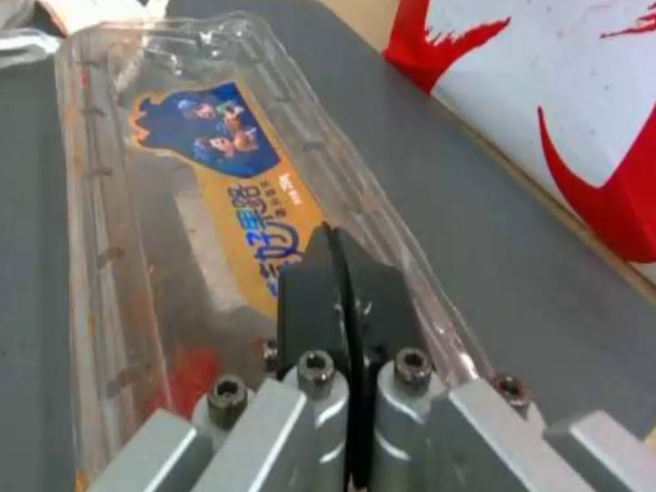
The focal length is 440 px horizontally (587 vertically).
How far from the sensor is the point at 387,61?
407mm

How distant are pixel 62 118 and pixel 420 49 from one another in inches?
10.92

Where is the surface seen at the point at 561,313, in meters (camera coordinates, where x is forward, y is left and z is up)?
(0.239, -0.121, -0.026)

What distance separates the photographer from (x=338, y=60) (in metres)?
0.367

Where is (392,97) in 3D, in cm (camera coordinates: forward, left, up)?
(35.2, -5.0, 8.6)

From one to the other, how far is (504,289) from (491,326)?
2.9 cm

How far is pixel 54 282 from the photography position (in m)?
0.151

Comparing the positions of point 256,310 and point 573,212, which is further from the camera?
point 573,212

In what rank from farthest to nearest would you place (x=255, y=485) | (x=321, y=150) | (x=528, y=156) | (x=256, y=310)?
1. (x=528, y=156)
2. (x=321, y=150)
3. (x=256, y=310)
4. (x=255, y=485)

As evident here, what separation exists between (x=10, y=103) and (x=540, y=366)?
0.871ft

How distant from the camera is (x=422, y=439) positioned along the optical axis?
93mm

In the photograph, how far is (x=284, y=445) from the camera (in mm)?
78

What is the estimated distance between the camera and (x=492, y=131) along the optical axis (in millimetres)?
342

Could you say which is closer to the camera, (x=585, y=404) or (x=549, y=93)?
(x=585, y=404)

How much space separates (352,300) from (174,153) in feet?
0.495

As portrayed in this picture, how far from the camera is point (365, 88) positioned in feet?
1.144

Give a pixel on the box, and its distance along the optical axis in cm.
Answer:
[158,203], 20.7 cm

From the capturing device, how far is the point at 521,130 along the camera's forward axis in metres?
0.319
